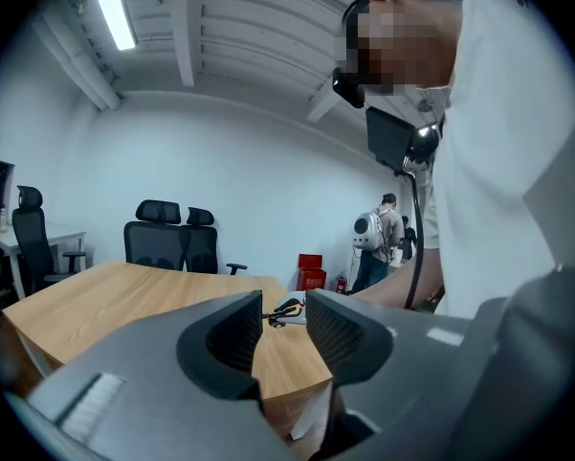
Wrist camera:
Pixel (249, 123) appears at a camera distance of 1.3 metres.
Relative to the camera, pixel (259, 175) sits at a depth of 1.4 metres.
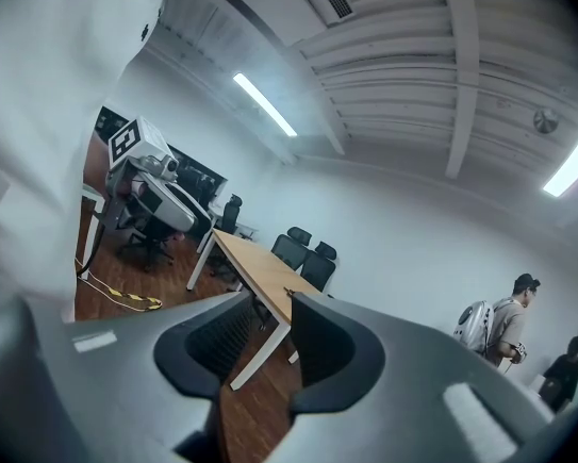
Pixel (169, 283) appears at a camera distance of 1.1 metres.
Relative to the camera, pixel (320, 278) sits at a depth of 1.9 metres.
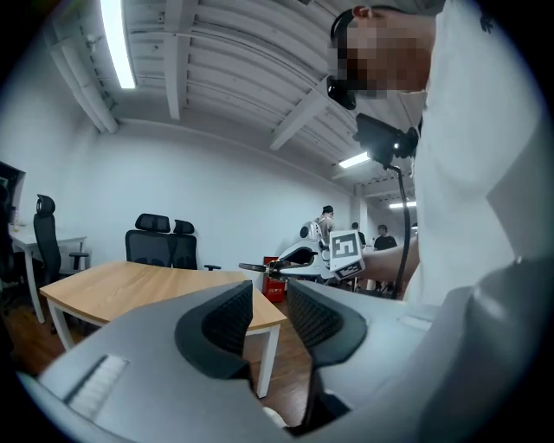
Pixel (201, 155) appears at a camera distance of 1.4 metres.
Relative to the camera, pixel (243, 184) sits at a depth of 1.7 metres.
